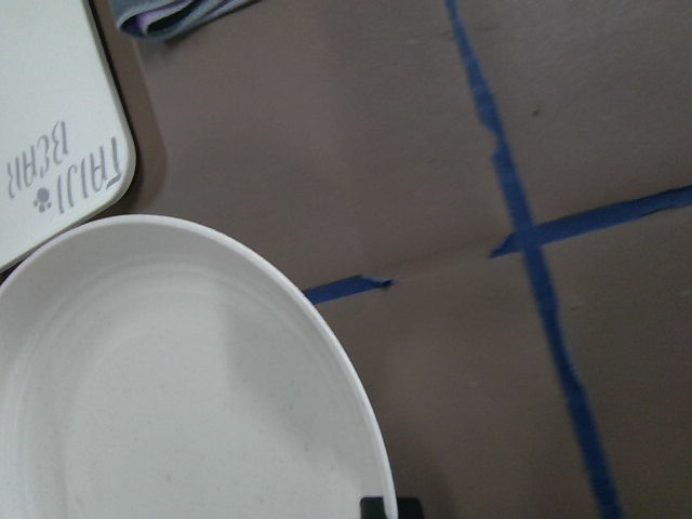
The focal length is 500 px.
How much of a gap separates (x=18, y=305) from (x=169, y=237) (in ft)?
0.250

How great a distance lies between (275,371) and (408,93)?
168 millimetres

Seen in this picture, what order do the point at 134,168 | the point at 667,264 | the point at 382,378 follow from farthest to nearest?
the point at 134,168, the point at 382,378, the point at 667,264

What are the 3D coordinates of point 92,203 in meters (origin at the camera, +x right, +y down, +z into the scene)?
(-0.185, -0.039, 0.363)

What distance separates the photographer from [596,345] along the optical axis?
234 mm

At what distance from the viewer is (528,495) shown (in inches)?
9.74

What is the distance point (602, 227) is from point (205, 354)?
7.28 inches

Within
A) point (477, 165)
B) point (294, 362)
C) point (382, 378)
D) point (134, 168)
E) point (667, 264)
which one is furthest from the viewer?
point (134, 168)

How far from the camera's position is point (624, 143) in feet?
0.749

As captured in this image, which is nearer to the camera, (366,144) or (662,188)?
(662,188)

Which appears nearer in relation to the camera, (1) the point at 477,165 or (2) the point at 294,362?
(2) the point at 294,362

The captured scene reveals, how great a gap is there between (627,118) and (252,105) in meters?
0.207

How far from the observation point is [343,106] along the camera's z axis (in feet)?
0.936

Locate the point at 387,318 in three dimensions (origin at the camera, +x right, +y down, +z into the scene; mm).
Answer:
(22, 33, 276)

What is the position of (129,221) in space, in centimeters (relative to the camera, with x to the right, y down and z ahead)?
(-7.7, -1.3, 17.7)

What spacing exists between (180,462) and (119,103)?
26.3 centimetres

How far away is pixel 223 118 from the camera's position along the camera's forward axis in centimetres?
32.0

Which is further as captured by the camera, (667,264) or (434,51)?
(434,51)

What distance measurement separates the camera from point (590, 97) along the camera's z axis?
0.767 ft

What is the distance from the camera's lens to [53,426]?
21.9cm

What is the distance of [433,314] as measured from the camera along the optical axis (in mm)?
266

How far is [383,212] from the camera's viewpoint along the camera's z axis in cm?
27.6

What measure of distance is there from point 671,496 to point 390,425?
134 millimetres
